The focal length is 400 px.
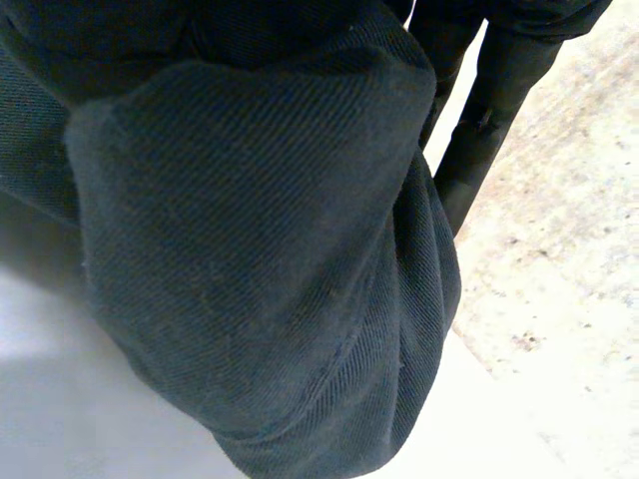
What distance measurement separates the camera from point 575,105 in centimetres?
54.3

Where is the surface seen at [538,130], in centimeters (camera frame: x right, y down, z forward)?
(32.0, -15.3, 56.1)

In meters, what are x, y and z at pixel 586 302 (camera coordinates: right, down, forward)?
(0.349, 0.086, 0.503)

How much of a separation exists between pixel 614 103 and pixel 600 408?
0.396m

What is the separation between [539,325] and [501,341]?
0.053 metres

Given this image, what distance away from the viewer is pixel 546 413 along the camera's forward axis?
50.5 centimetres

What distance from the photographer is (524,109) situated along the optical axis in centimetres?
57.5

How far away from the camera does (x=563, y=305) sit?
514 mm

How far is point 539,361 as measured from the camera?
20.38 inches

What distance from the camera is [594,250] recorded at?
50.7 cm

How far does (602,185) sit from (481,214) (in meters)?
0.153

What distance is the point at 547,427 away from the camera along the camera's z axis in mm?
502

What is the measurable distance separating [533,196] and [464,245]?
0.116 metres

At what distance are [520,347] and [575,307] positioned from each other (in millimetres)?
87

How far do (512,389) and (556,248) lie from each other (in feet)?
0.654

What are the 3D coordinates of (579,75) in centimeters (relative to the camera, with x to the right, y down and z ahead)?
(37.0, -22.6, 54.7)

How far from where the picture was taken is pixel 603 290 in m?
0.496

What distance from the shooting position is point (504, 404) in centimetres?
50.4
